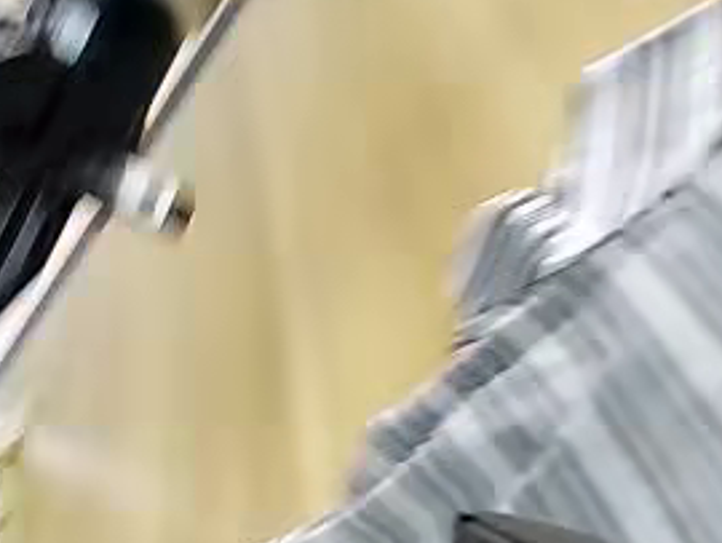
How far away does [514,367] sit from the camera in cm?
28.9

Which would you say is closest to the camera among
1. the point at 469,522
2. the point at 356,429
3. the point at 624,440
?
the point at 469,522

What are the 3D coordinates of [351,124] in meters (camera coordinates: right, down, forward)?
(-0.008, -0.082, 0.499)

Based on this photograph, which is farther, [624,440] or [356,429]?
[356,429]

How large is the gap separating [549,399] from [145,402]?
329mm

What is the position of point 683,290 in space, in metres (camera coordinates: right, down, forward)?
(0.092, 0.008, 0.260)

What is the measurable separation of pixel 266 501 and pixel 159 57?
0.627 ft

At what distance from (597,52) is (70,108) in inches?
7.96

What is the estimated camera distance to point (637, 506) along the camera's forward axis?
0.227 meters

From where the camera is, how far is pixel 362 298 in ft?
1.283

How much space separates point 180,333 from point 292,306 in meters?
0.134

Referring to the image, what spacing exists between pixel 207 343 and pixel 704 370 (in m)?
0.322

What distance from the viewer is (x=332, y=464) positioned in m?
0.337

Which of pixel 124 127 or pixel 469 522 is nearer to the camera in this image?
pixel 469 522

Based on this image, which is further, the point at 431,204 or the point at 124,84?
the point at 431,204

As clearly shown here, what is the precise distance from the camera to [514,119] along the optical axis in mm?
375

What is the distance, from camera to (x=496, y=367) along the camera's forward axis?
0.294 metres

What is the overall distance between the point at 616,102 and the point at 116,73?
0.585 feet

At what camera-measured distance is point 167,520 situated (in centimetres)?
41.8

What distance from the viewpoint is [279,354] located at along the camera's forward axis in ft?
1.391

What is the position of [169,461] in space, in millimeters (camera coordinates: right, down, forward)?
(-110, 109, 456)

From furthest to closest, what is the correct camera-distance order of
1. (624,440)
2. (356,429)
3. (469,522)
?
(356,429) > (624,440) > (469,522)

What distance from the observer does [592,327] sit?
276 mm
